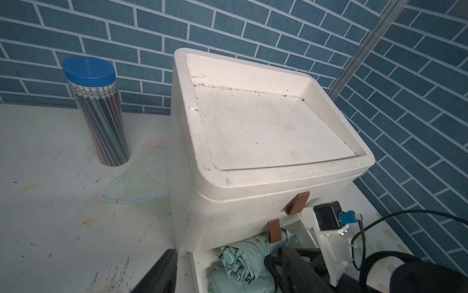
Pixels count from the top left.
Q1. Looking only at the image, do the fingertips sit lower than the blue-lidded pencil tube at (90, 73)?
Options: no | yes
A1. yes

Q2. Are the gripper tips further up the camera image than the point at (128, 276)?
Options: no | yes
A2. yes

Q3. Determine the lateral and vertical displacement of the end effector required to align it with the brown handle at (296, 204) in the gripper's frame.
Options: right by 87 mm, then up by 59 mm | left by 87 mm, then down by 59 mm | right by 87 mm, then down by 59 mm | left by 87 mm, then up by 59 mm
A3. right by 87 mm, then down by 59 mm

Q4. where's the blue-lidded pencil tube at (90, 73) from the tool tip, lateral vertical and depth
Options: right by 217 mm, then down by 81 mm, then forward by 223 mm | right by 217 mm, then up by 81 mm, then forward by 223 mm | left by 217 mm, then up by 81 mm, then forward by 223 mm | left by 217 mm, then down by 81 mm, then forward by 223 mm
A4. left by 217 mm, then up by 81 mm, then forward by 223 mm

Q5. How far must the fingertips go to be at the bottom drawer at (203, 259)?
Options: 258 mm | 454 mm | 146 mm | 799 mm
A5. 258 mm

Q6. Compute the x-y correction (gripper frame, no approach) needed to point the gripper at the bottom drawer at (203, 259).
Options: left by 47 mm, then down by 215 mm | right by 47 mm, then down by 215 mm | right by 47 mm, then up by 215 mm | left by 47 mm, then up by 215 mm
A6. left by 47 mm, then down by 215 mm

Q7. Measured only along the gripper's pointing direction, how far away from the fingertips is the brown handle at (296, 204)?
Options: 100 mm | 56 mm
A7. 100 mm

